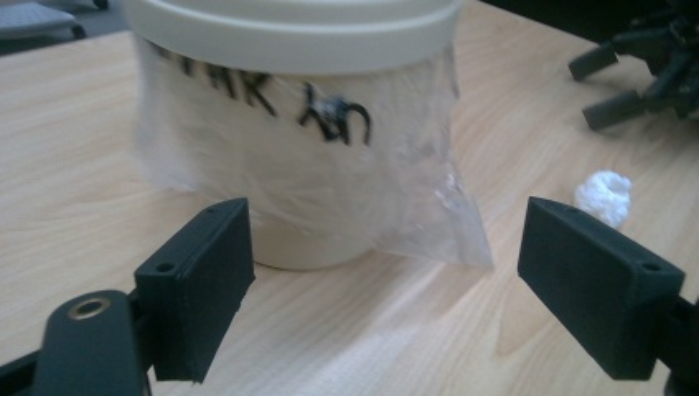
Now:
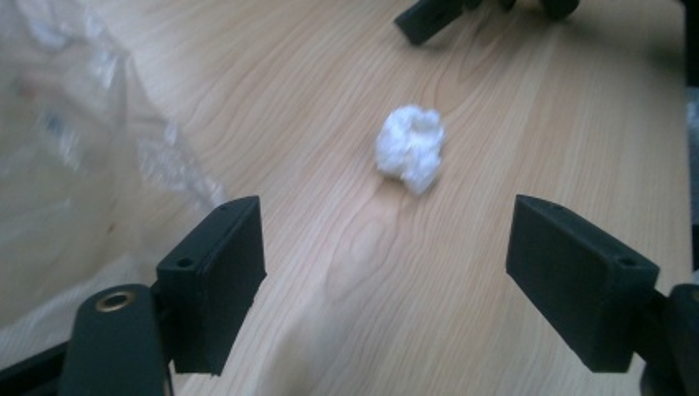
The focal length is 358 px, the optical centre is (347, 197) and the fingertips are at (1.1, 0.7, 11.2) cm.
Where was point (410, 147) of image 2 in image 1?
[609, 198]
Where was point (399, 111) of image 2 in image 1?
[601, 173]
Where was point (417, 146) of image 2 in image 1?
[615, 198]
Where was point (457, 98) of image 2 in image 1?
[631, 174]
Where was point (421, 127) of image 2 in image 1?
[617, 187]
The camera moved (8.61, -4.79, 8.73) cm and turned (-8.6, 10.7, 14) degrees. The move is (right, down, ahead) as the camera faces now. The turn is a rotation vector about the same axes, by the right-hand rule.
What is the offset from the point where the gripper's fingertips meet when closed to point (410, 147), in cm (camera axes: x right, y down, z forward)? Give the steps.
In image 1: (609, 198)
Lens distortion: small
Corrected for the turn = (609, 198) rotated by (8.6, -10.7, -14) degrees = (510, 96)
Shift in x = 510 - 410 = 100 px
Pixels from centre = 510 - 347 = 163 px
Depth = (focal length × move right - pixels from centre × move ahead) / shift = (358 × 8.61 - 163 × 8.73) / 100 = (3082.38 - 1422.99) / 100 = 1659.39 / 100 = 16.6 cm
Right of the camera = (x - centre x) × depth / focal length = (410 - 347) × 16.6 / 358 = 2.9 cm
Down from the camera = (y - centre y) × depth / focal length = (147 - 197) × 16.6 / 358 = -2.3 cm
From the fingertips = (right, down, depth) - fingertips = (2.9, -2.3, 16.6) - (1.1, 0.7, 11.2) = (1.8, -3.0, 5.4) cm
Would closing now pinch that exact spot? no
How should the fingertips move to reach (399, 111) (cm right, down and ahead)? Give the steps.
In image 1: (601, 173)
Lens distortion: small
Corrected for the turn = (601, 173) rotated by (8.6, -10.7, -14) degrees = (500, 74)
Shift in x = 500 - 399 = 101 px
Pixels from centre = 500 - 347 = 153 px
Depth = (focal length × move right - pixels from centre × move ahead) / shift = (358 × 8.61 - 153 × 8.73) / 101 = (3082.38 - 1335.69) / 101 = 1746.69 / 101 = 17.3 cm
Right of the camera = (x - centre x) × depth / focal length = (399 - 347) × 17.3 / 358 = 2.5 cm
Down from the camera = (y - centre y) × depth / focal length = (111 - 197) × 17.3 / 358 = -4.2 cm
From the fingertips = (right, down, depth) - fingertips = (2.5, -4.2, 17.3) - (1.1, 0.7, 11.2) = (1.4, -4.9, 6.1) cm
Would closing now pinch that exact spot? no
